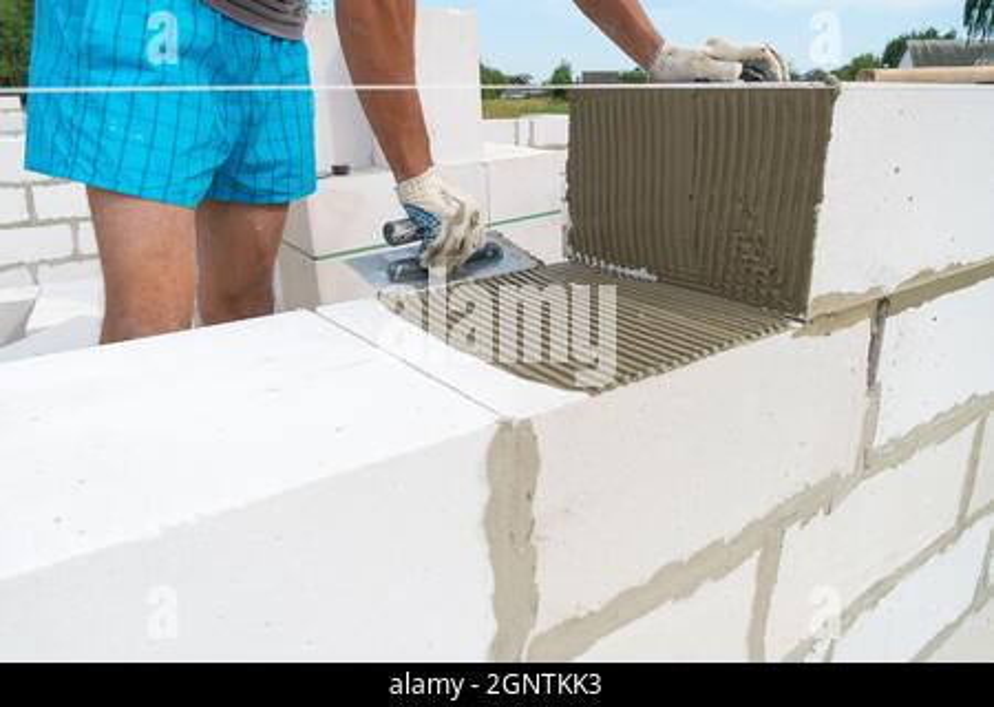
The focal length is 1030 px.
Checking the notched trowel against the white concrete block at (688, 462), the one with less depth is the white concrete block.
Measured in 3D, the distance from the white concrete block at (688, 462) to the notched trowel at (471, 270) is 46cm.
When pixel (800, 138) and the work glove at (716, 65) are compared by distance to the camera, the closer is pixel (800, 138).
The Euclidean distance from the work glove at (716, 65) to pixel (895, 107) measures 47cm.
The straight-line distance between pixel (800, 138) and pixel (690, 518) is 45cm.
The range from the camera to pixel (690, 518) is 118cm.
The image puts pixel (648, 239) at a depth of 133cm.
